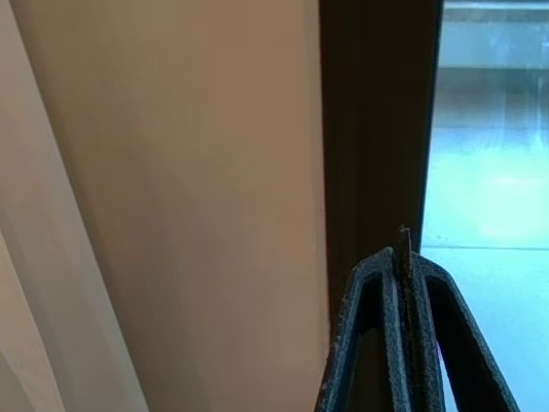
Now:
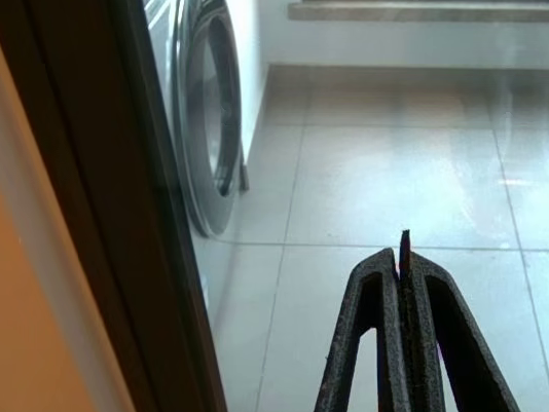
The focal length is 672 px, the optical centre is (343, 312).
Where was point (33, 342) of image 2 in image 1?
[278, 352]
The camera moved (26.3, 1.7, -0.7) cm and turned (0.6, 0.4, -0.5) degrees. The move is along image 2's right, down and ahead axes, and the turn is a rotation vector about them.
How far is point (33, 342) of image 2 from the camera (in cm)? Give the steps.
Match in image 1: (278, 352)
Lens distortion: small
Corrected for the turn = (278, 352) rotated by (-0.6, -0.4, 0.5) degrees = (273, 359)
Disparity in x = 273 - 33 = 240 px
Pixels from centre = 273 - 343 = -70 px
Depth = (focal length * move right - pixels from centre * move ahead) / disparity = (672 * 26.3 - (-70) * (-0.7)) / 240 = (17673.6 - 49) / 240 = 17624.6 / 240 = 73.4 cm
